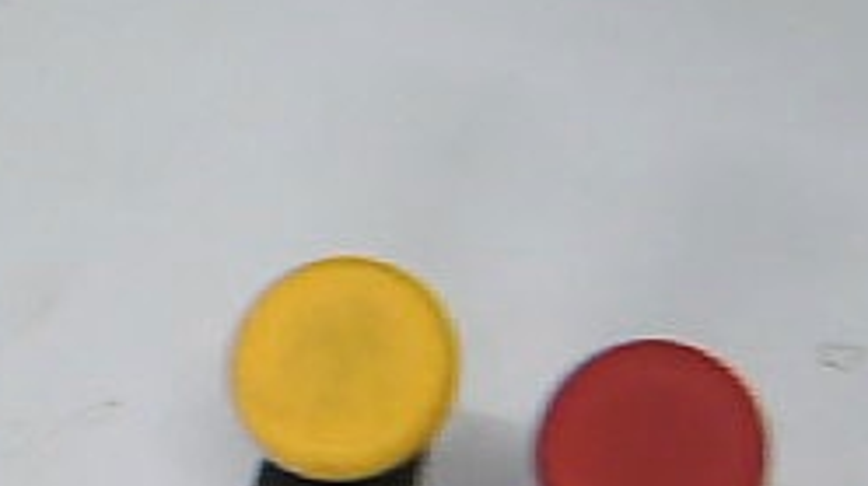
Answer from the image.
<question>The yellow button at (x=348, y=351): how wide? Use a full sentence.</question>
<answer>Width-wise, the yellow button at (x=348, y=351) comes in at 3.7 cm.</answer>
<question>What is the depth value of the red button at (x=649, y=438)? Use a full sentence.</question>
<answer>In camera coordinates, the red button at (x=649, y=438) has a depth of 27.8 cm.</answer>
